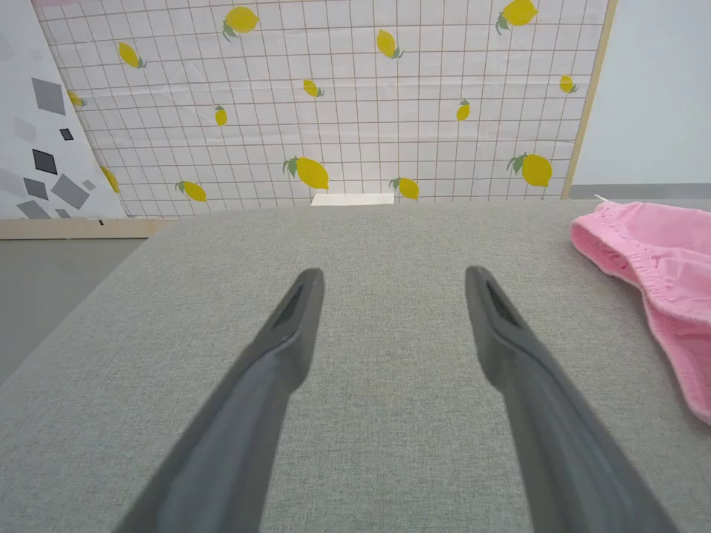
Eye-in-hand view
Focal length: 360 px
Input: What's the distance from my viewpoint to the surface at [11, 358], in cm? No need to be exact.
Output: 83 centimeters
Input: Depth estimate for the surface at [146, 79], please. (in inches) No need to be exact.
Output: 34 inches
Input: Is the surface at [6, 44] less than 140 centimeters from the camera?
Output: Yep
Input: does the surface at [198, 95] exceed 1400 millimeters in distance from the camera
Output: Nope
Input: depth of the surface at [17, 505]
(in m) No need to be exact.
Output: 0.22 meters
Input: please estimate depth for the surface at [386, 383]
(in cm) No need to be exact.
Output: 25 centimeters
